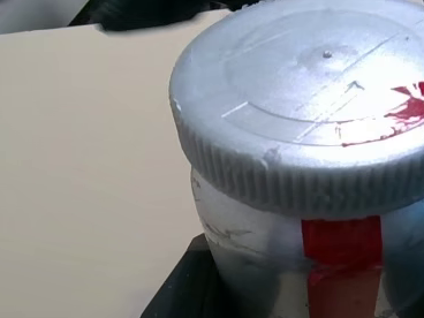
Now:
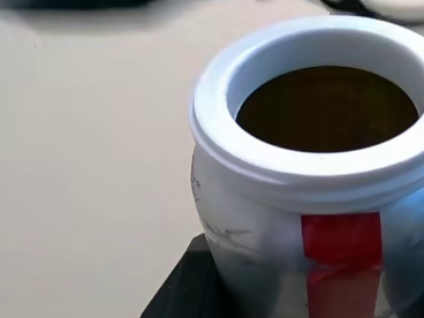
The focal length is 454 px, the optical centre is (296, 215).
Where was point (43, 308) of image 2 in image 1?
out of view
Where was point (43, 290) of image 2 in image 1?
out of view
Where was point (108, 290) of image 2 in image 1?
out of view
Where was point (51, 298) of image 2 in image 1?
out of view
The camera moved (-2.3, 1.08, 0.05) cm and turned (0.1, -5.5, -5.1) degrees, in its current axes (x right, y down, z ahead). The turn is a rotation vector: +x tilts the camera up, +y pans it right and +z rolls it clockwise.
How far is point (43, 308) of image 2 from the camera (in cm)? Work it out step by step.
Same point in image 1: out of view, so can't triangulate
Depth by eye ≈ 32.0 cm
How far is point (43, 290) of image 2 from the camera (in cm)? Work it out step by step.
Same point in image 1: out of view, so can't triangulate
Depth by eye ≈ 33.2 cm
